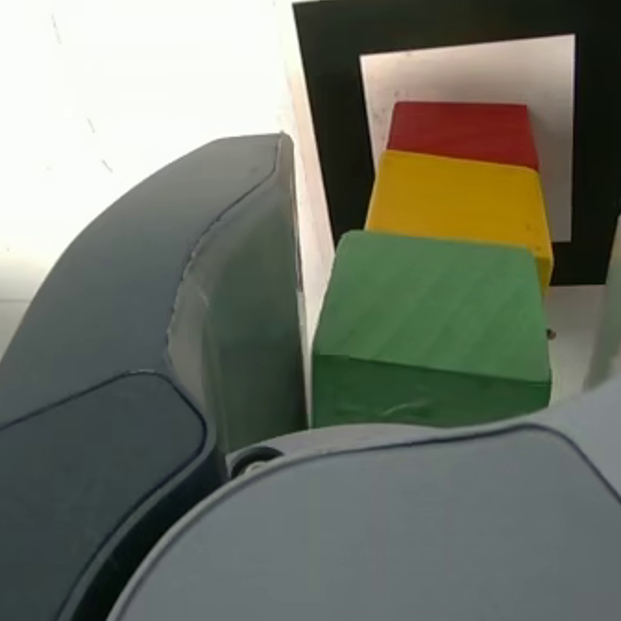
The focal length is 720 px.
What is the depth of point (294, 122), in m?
0.234
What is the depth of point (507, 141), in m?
0.195
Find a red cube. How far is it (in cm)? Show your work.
Position in the image: (472, 132)
Edges: (392, 119), (533, 138)
Apparent span = √((533 - 392)² + (138 - 119)²) = 142 px
True span ≈ 4.0 cm
Depth = focal length × true span / apparent span = 720 × 4.0 / 142 = 20.3 cm
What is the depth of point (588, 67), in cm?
20.6
